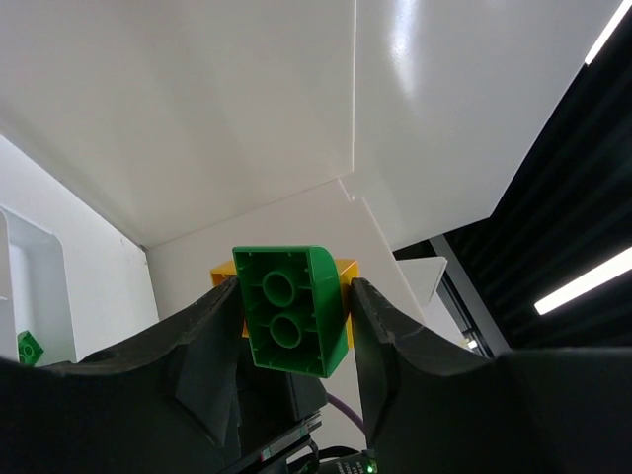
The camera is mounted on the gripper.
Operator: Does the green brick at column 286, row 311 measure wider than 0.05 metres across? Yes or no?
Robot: no
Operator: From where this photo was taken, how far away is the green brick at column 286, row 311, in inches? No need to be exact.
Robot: 5 inches
